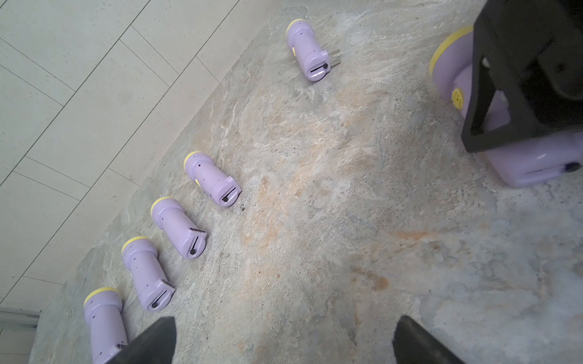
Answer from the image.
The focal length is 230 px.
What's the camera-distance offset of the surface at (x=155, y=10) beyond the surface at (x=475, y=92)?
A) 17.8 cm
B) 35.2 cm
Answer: B)
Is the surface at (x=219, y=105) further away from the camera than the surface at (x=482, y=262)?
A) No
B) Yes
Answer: B)
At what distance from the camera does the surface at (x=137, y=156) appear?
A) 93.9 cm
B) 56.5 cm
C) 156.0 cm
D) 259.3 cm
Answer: B)
